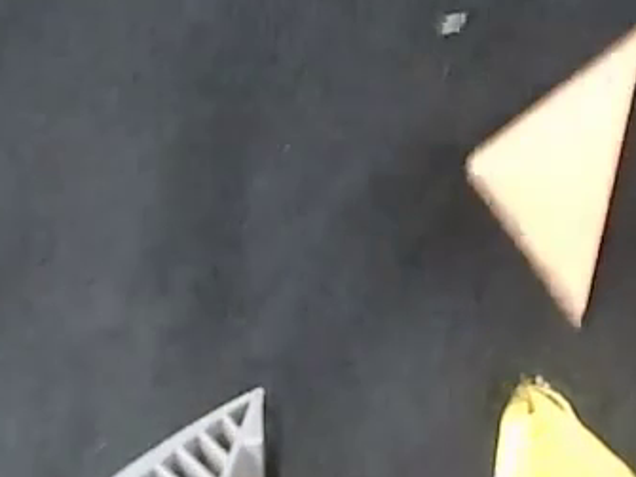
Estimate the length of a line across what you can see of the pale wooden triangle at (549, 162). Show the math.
Physical span ≈ 2.4 cm
Endpoints: (478, 146), (615, 177)
Span in pixels = sqrt((615 - 478)^2 + (177 - 146)^2) = 140 px
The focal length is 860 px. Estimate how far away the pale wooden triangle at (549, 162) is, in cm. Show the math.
Depth = focal length * physical span / span in pixels = 860 * 2.4 / 140 = 14.7 cm
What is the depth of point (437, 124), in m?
0.15
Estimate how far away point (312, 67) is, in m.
0.15
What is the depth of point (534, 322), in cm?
15.7
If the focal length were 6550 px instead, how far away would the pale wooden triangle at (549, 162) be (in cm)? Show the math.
Depth = focal length * physical span / span in pixels = 6550 * 2.4 / 140 = 112.3 cm
